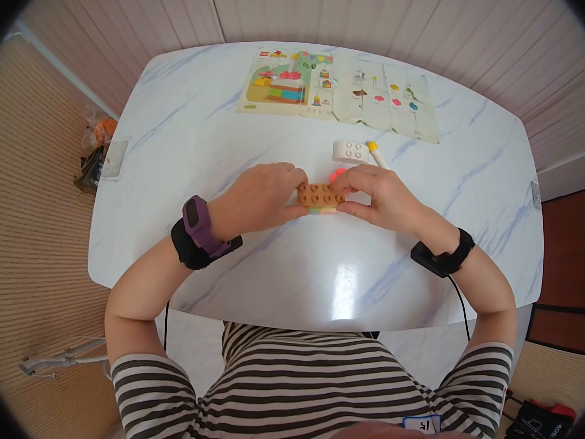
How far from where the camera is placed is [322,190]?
0.299 meters

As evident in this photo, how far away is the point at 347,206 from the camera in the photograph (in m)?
0.282

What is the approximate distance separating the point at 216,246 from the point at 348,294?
221 mm

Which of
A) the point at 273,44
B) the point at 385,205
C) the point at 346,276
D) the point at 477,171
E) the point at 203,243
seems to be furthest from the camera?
the point at 273,44

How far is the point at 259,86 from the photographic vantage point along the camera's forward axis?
387 millimetres

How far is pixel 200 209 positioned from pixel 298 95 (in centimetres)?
30.1

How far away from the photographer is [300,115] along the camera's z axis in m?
0.378

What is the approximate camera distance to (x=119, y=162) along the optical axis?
1.203ft

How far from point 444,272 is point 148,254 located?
376 millimetres

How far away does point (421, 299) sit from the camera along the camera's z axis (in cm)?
33.1

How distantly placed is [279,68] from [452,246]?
0.448 metres

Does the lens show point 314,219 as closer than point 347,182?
No

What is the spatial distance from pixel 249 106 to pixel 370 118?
227 mm

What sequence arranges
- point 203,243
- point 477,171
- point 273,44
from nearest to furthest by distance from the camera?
point 203,243
point 477,171
point 273,44

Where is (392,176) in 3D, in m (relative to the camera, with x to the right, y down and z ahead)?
(0.117, -0.051, 0.242)

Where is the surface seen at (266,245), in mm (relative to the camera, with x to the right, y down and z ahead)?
(-40, 40, 345)

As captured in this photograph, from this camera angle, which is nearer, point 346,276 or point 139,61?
point 346,276

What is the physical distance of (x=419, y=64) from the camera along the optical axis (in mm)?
416

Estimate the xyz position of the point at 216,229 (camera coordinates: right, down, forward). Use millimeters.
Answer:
(-74, 9, 212)

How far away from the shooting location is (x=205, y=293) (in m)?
0.335

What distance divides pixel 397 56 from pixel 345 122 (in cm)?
29.4

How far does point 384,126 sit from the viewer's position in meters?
0.376
